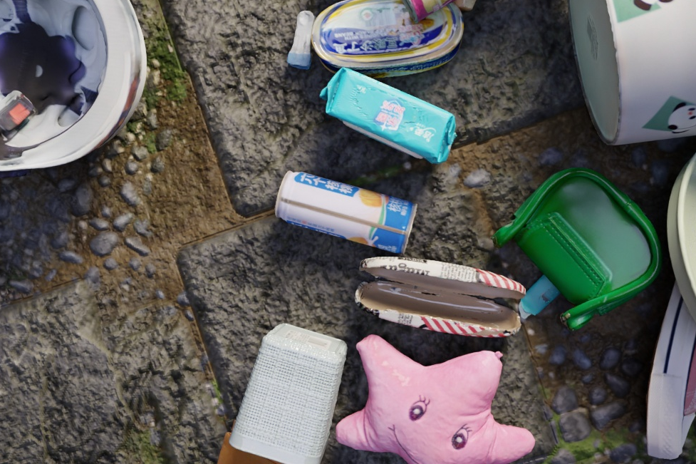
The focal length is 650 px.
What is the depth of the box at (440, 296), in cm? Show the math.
Edge pixels: (355, 290), (520, 319)
Actual size across the line of sight: about 16.4 cm
Apparent size = sqrt((520 - 355)^2 + (319 - 290)^2) = 168 px
Distance from the camera = focal length * actual size / apparent size = 650 * 16.4 / 168 = 63.5 cm
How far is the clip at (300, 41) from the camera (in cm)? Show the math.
Edge pixels: (303, 10), (298, 68)
Actual size across the line of sight: about 6.0 cm
Apparent size = sqrt((303 - 298)^2 + (68 - 10)^2) = 58 px
Distance from the camera = focal length * actual size / apparent size = 650 * 6.0 / 58 = 67.2 cm
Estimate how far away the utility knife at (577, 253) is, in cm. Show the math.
Edge pixels: (541, 218), (541, 310)
Actual size across the line of sight: about 9.2 cm
Apparent size = 310 - 218 = 92 px
Distance from the camera = focal length * actual size / apparent size = 650 * 9.2 / 92 = 65.0 cm
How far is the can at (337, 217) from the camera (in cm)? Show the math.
Edge pixels: (277, 192), (410, 230)
Actual size across the line of sight: about 13.8 cm
Apparent size = sqrt((410 - 277)^2 + (230 - 192)^2) = 138 px
Distance from the camera = focal length * actual size / apparent size = 650 * 13.8 / 138 = 65.0 cm
